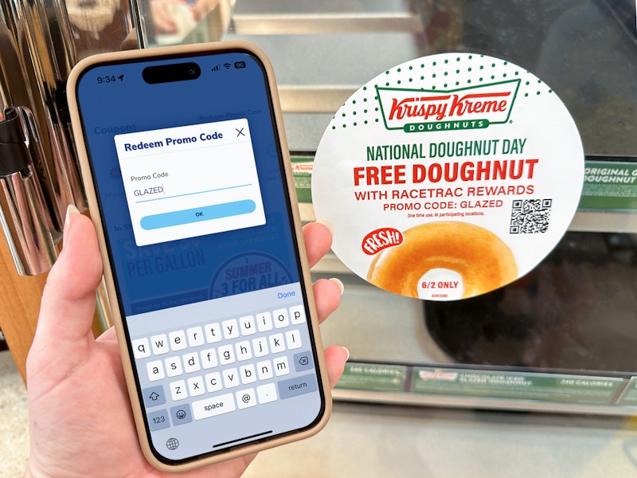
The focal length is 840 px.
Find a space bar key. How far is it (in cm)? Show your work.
Pixel: (212, 406)
Endpoints: (193, 412), (233, 401)
Apparent size = √((233 − 193)² + (412 − 401)²) = 41 px
Actual size ≈ 1.7 cm
Depth = focal length × actual size / apparent size = 840 × 1.7 / 41 = 34.8 cm
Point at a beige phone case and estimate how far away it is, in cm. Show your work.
Pixel: (108, 271)
Endpoints: (150, 51), (239, 456)
Apparent size = √((239 − 150)² + (456 − 51)²) = 415 px
Actual size ≈ 15.7 cm
Depth = focal length × actual size / apparent size = 840 × 15.7 / 415 = 31.8 cm
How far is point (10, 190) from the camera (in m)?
0.309
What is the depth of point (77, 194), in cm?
33.2
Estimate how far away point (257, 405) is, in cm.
33.8
